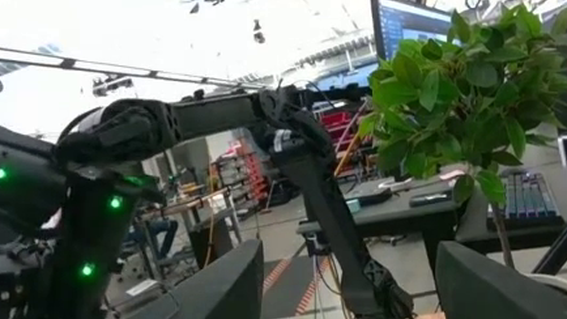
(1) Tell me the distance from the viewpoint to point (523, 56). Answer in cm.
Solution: 36.3
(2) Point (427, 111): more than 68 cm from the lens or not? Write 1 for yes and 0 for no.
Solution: 0
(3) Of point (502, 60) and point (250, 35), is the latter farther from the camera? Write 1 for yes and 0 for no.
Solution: 1
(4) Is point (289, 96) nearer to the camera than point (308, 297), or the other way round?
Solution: point (289, 96)
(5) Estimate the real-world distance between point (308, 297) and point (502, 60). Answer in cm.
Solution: 288.3
